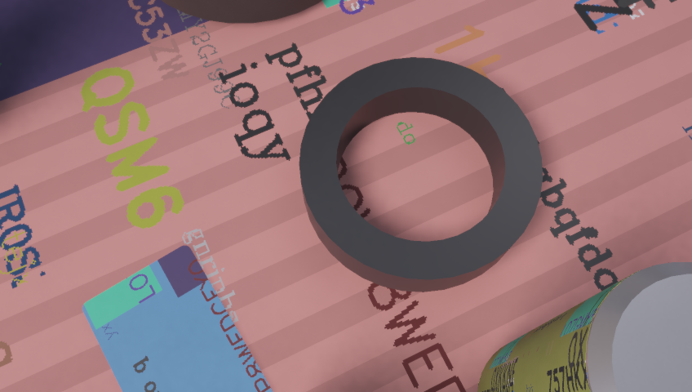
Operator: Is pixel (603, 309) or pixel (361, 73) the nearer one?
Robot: Pixel (603, 309)
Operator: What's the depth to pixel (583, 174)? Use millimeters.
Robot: Approx. 299 mm
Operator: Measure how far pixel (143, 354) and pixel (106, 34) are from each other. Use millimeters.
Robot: Approx. 172 mm
